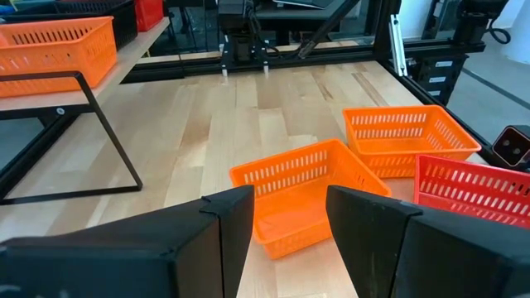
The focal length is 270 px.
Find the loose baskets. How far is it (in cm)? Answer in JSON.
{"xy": [305, 194], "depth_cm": 37.4}
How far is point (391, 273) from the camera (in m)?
0.07
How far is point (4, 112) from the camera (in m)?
0.29
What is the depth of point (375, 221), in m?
0.07
